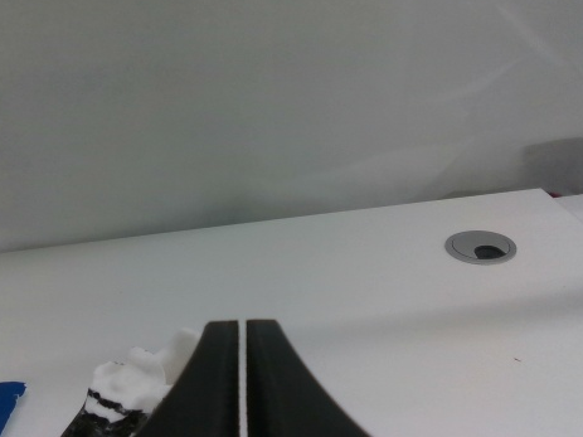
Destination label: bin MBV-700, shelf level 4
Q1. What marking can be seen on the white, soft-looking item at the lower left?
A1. Black bands or patches

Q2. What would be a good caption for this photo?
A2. A dark gripper reaches over a pale desk with a round cable grommet near the far edge.

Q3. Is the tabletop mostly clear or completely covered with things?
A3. Mostly clear

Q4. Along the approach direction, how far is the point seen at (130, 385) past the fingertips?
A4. 14 cm

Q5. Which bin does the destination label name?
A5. MBV-700

